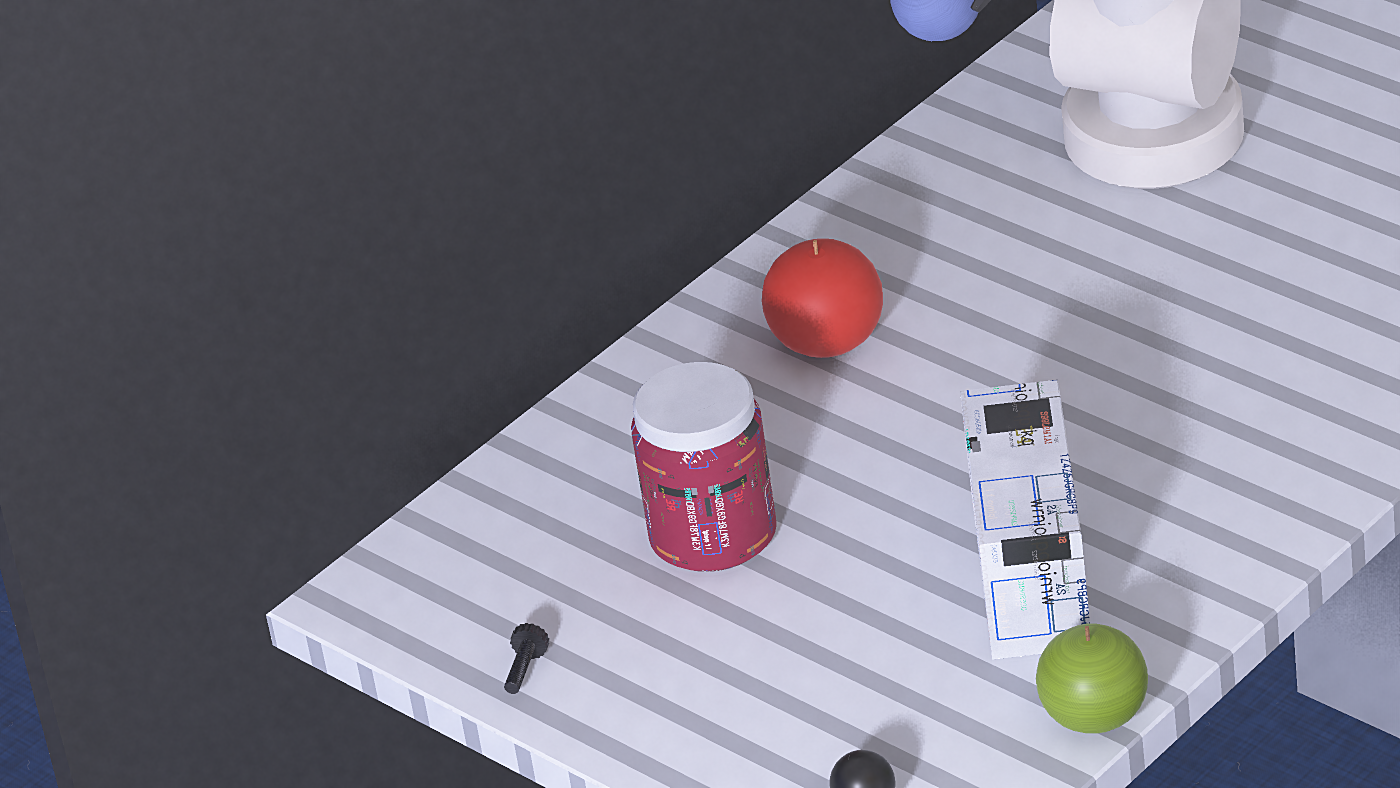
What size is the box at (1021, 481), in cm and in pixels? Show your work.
Actual size ≈ 17.7 cm
Opposite edges: (1010, 385), (1043, 650)
Size in pixels = √((1043 − 1010)² + (650 − 385)²) = 267 px
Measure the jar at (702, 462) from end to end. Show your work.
Actual size ≈ 13.4 cm
Opposite edges: (686, 363), (720, 570)
Size in pixels = √((720 − 686)² + (570 − 363)²) = 210 px
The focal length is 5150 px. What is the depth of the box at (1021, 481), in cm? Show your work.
Distance from the camera = focal length × actual size / size in pixels = 5150 × 17.7 / 267 = 341.4 cm
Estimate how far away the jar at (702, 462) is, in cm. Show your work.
Distance from the camera = focal length × actual size / size in pixels = 5150 × 13.4 / 210 = 328.6 cm
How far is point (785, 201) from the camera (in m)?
4.04
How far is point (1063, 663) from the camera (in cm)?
310.7
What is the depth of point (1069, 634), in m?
3.12
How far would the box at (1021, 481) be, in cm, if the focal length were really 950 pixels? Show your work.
Distance from the camera = focal length × actual size / size in pixels = 950 × 17.7 / 267 = 63.0 cm
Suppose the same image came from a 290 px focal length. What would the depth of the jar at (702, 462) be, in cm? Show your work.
Distance from the camera = focal length × actual size / size in pixels = 290 × 13.4 / 210 = 18.5 cm
